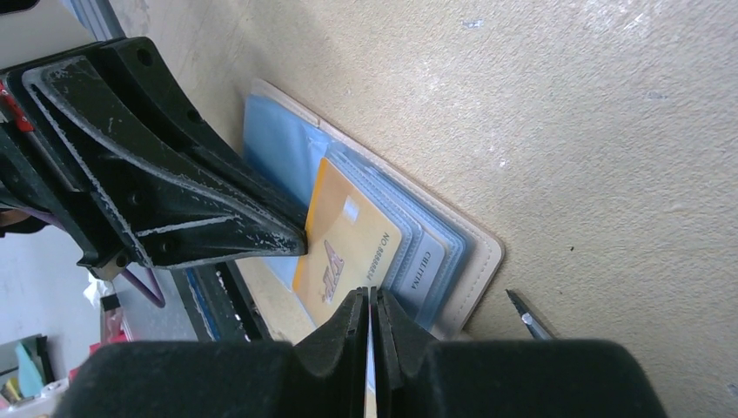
1. Say how far the spot at (95, 151) is from the spot at (647, 73). In m, please. A rough figure will do.
0.20
2. Which is farther away in this picture, the spot at (95, 151) or the spot at (500, 219)?
spot at (95, 151)
3. How far do you reckon the spot at (712, 171) is from the spot at (83, 101)? In m, please. A rough figure will do.
0.20
